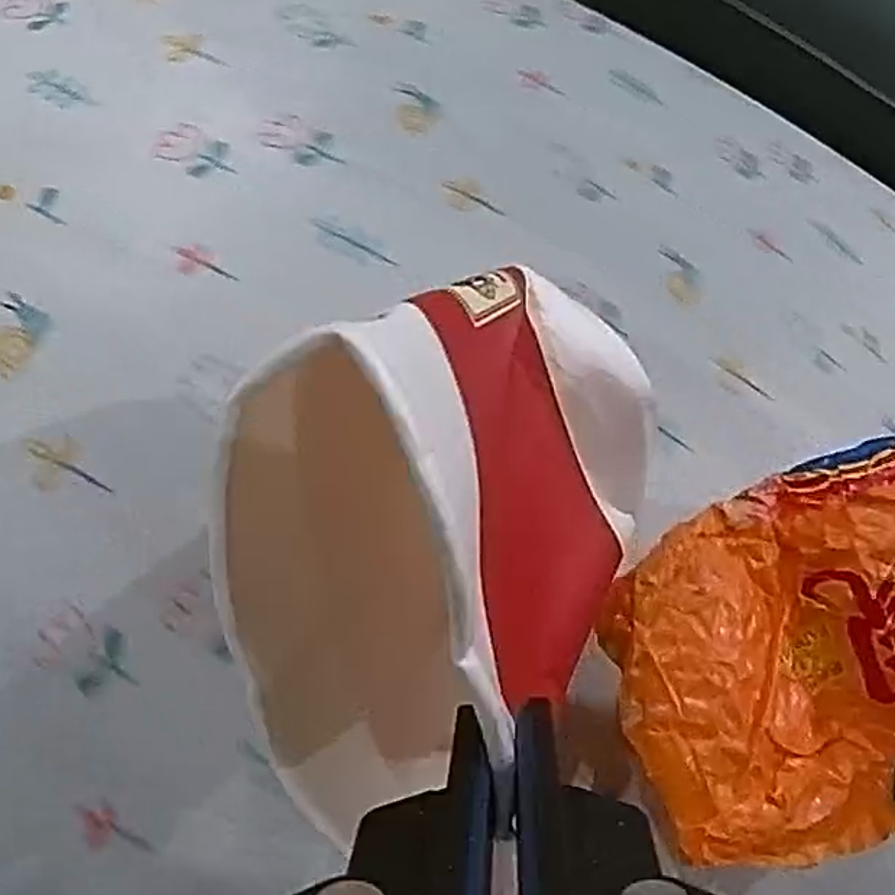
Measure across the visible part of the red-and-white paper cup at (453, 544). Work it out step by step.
Real span ≈ 7.8 cm
Edges: (224, 626), (645, 476)
Apparent span = √((645 − 224)² + (626 − 476)²) = 447 px
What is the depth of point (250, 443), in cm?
13.5
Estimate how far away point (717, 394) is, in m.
0.270
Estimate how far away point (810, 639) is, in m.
0.181
